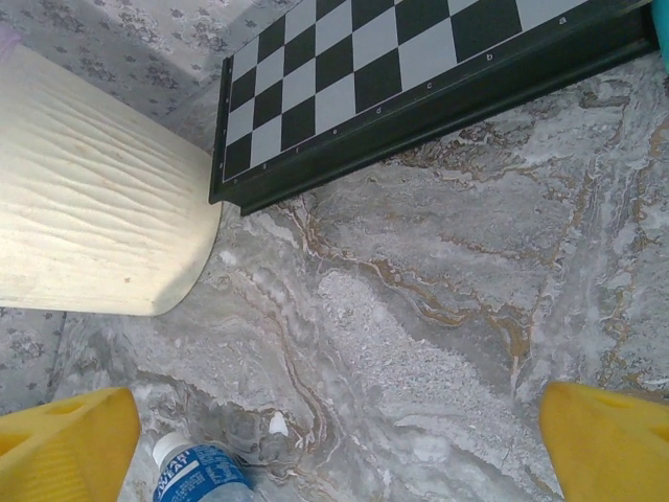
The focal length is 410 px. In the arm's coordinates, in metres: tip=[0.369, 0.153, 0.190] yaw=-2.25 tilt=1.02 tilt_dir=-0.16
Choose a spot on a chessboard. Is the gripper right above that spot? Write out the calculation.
Chessboard: at (338, 77)
Where the gripper would land: (543, 410)
Gap right in the image ~ -0.090 m
Gap up in the image ~ 0.250 m
Image right, in the arm's axes = (cos(yaw), sin(yaw)) = (cos(-2.25), sin(-2.25)) = (-0.628, -0.778)
Image up, in the arm's axes = (-sin(yaw), cos(yaw)) = (0.778, -0.628)
Move = gap right * image right + gap up * image up = -0.090 * (-0.628, -0.778) + 0.250 * (0.778, -0.628) = (0.251, -0.087) m
Goal = tip + move = (0.369, 0.153) + (0.251, -0.087) = (0.620, 0.066) m
Distance to move = sqrt(0.251**2 + (-0.087)**2) = 0.266 m
Lined up (within 0.02 m)? 0.266 >= 0.02, so no
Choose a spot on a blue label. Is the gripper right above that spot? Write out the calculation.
Blue label: at (201, 468)
Where the gripper would land: (543, 410)
Gap right in the image ~ -0.236 m
Gap up in the image ~ -0.035 m
Image right, in the arm's axes = (cos(yaw), sin(yaw)) = (cos(-2.25), sin(-2.25)) = (-0.628, -0.778)
Image up, in the arm's axes = (-sin(yaw), cos(yaw)) = (0.778, -0.628)
Move = gap right * image right + gap up * image up = -0.236 * (-0.628, -0.778) + (-0.035) * (0.778, -0.628) = (0.121, 0.206) m
Goal = tip + move = (0.369, 0.153) + (0.121, 0.206) = (0.490, 0.359) m
Distance to move = sqrt(0.121**2 + 0.206**2) = 0.239 m
Lined up (within 0.02 m)? 0.239 >= 0.02, so no
